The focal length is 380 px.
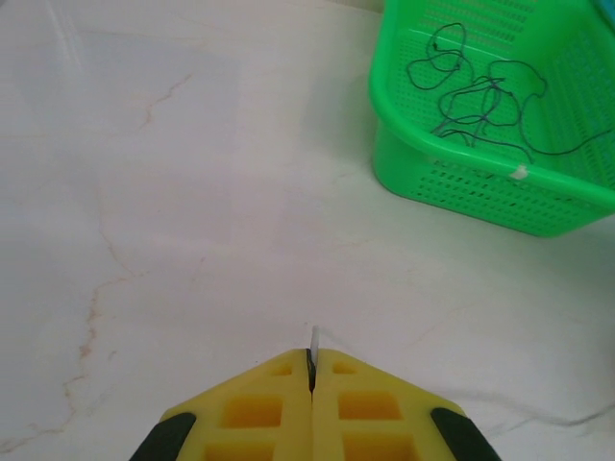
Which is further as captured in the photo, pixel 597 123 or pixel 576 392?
pixel 597 123

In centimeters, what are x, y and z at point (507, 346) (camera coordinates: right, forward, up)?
(15.5, 29.1, -9.0)

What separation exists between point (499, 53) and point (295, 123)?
13.33 inches

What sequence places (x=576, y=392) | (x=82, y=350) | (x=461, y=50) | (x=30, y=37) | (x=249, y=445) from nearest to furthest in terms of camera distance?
(x=249, y=445) < (x=82, y=350) < (x=576, y=392) < (x=30, y=37) < (x=461, y=50)

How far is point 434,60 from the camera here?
0.487 meters

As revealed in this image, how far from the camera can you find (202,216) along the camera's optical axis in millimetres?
301

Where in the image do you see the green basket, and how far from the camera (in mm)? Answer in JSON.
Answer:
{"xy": [452, 187], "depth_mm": 308}

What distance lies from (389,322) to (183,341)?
147 mm

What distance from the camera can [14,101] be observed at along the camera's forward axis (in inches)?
12.90

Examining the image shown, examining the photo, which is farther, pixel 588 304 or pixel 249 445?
pixel 588 304

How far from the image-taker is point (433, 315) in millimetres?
293

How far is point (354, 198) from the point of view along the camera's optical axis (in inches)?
13.43

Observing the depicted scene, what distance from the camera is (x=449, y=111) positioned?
431 mm

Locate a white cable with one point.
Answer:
(314,336)

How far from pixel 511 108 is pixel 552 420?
35.3cm

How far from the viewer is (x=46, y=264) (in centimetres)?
25.7

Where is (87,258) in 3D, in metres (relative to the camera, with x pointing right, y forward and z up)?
(-0.155, 0.264, -0.020)

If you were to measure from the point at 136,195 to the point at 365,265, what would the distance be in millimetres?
191

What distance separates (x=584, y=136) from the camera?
1.262 feet
